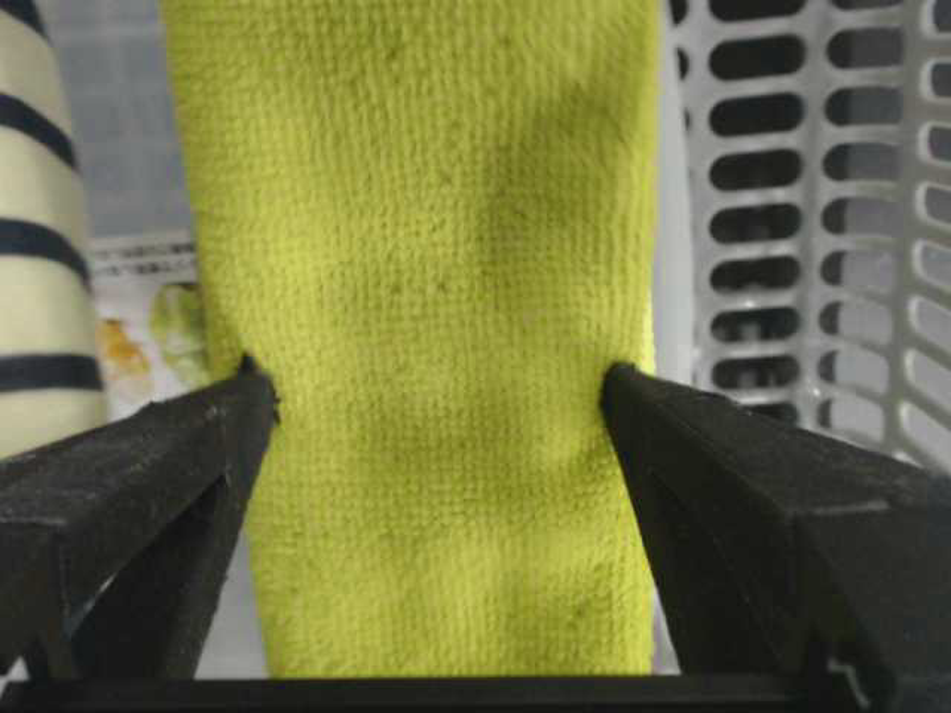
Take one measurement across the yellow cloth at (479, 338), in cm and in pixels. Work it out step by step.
Physical size ≈ 7.4 cm
Endpoints: (210, 338), (651, 338)
Size in the image = 651 − 210 = 441 px
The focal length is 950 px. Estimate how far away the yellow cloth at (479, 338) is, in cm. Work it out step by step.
Depth = focal length × physical size ÷ size in the image = 950 × 7.4 ÷ 441 = 15.9 cm
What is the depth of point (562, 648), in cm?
15.0
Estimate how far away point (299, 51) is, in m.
0.14
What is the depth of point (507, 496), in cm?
14.4
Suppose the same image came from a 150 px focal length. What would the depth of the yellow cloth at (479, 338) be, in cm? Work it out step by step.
Depth = focal length × physical size ÷ size in the image = 150 × 7.4 ÷ 441 = 2.5 cm
